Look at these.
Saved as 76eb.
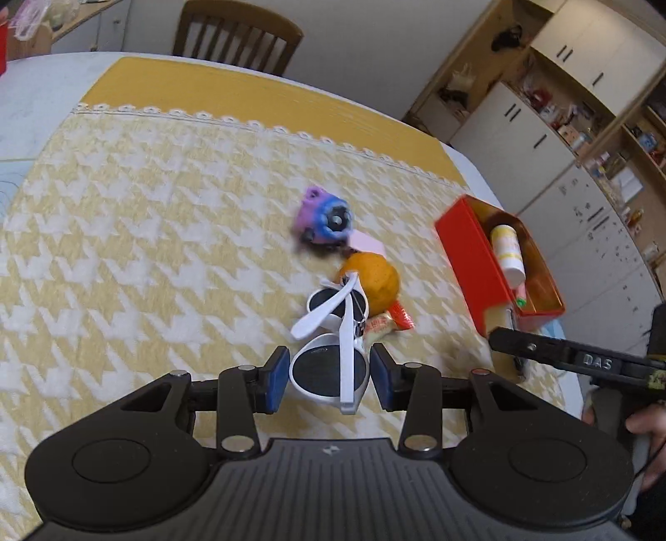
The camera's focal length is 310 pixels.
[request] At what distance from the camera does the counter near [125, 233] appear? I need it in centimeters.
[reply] 20.9 cm
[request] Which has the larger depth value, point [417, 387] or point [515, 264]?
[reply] point [515, 264]
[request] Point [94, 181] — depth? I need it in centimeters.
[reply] 21.4 cm
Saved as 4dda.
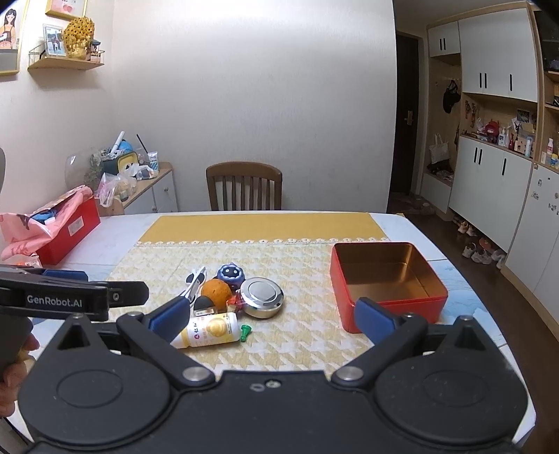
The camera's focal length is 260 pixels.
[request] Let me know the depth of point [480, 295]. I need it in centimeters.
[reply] 137.7 cm
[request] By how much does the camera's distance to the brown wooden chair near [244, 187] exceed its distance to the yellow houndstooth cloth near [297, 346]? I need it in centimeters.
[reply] 101.6 cm
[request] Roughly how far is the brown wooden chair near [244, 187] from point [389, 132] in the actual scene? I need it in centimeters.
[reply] 88.5 cm
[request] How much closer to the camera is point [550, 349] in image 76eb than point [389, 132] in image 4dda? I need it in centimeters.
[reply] 112.9 cm
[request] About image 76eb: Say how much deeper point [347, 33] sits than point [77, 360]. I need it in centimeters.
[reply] 76.3 cm
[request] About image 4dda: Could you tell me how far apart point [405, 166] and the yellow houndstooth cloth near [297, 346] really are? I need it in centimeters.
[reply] 318.5 cm
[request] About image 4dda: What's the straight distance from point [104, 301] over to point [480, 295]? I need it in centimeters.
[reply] 202.9 cm
